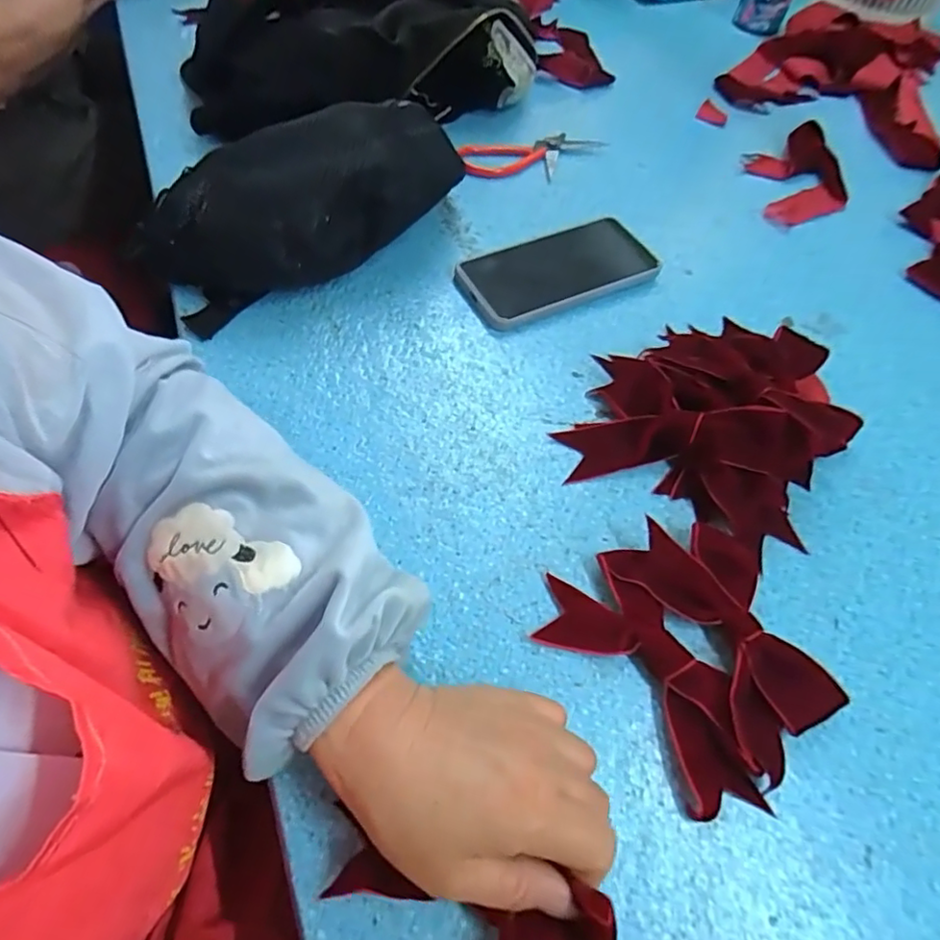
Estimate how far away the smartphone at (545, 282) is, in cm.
49.2
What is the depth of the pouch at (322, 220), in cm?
46.0
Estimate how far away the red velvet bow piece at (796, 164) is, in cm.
59.5
